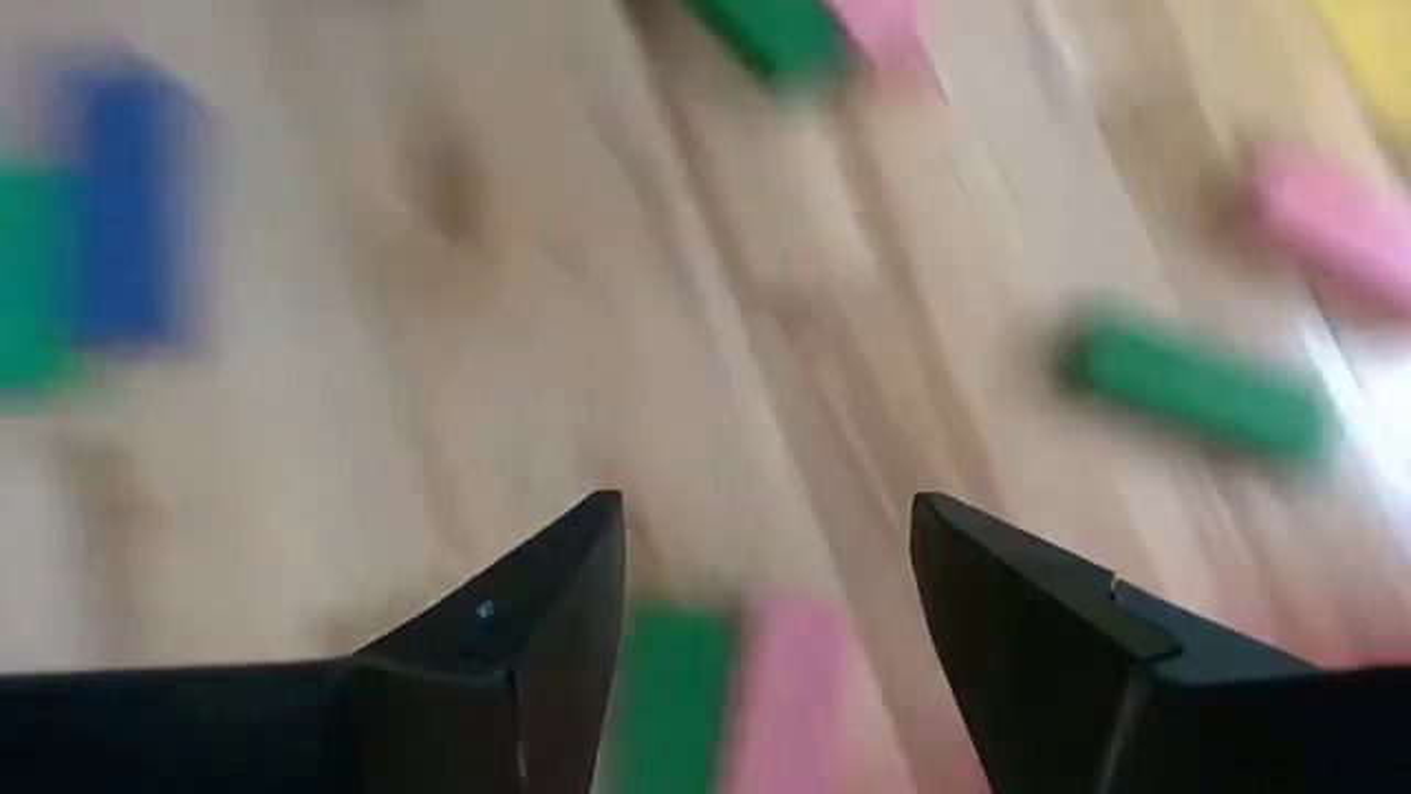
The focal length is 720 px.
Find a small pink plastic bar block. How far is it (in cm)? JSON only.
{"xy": [1339, 221], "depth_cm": 20.9}
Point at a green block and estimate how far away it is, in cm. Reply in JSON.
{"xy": [1222, 395], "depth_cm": 19.7}
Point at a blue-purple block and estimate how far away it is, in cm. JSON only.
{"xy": [128, 113], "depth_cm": 18.3}
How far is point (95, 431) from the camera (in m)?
0.181
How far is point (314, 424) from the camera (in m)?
0.186
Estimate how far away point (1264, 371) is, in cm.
21.5
